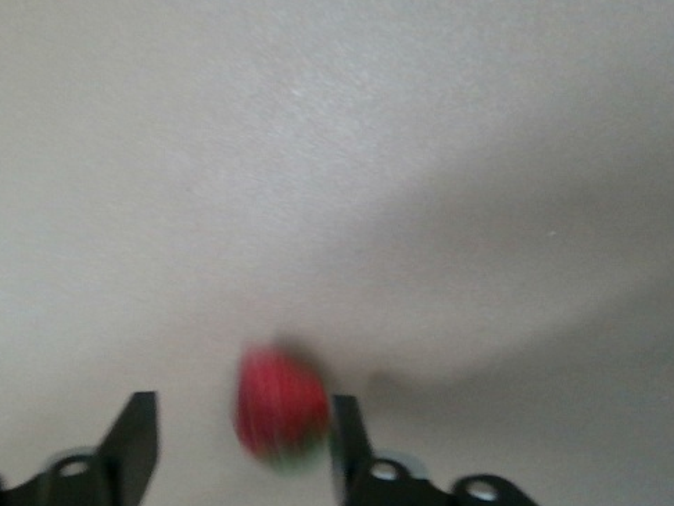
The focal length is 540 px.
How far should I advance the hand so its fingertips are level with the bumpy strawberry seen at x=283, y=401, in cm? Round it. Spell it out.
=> Two centimetres
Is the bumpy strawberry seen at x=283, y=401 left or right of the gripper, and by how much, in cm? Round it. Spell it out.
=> One centimetre to the right
